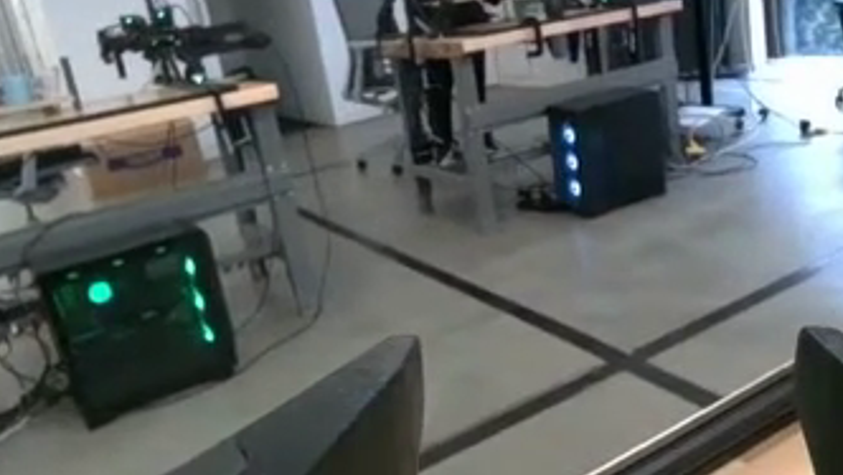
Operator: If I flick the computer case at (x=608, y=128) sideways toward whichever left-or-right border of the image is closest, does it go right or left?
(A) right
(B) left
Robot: (A)
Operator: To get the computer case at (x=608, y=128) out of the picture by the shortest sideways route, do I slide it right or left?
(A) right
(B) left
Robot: (A)
